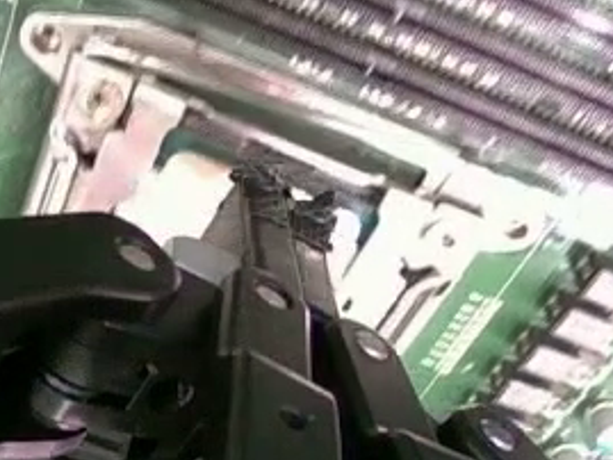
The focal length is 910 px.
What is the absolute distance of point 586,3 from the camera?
0.500 ft

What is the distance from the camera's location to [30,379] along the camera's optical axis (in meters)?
0.104

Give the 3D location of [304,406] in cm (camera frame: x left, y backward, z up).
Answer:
(0.0, -9.4, -1.8)

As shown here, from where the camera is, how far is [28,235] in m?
0.102

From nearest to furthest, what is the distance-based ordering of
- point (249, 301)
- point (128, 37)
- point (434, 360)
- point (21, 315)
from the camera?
point (21, 315)
point (249, 301)
point (128, 37)
point (434, 360)

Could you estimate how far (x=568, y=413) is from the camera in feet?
0.674

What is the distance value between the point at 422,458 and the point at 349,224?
0.257 ft

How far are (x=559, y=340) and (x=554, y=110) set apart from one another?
0.049 meters

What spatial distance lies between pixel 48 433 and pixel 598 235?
117mm

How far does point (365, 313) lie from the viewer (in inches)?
7.24

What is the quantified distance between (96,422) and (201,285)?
0.084 ft

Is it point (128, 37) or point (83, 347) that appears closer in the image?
point (83, 347)

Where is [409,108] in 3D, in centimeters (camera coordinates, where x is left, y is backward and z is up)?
(-1.7, -16.4, 2.1)

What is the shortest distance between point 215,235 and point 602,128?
2.78 inches

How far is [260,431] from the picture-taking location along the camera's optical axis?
8.5cm

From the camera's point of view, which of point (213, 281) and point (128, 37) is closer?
point (213, 281)

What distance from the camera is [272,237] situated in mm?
140

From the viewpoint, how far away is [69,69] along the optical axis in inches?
6.18

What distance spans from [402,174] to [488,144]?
0.016m

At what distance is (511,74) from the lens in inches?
6.29

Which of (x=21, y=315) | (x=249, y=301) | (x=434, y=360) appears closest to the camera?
(x=21, y=315)

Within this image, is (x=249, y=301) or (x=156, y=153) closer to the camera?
(x=249, y=301)

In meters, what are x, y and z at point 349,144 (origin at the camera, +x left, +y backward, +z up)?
(-0.007, -0.167, 0.015)
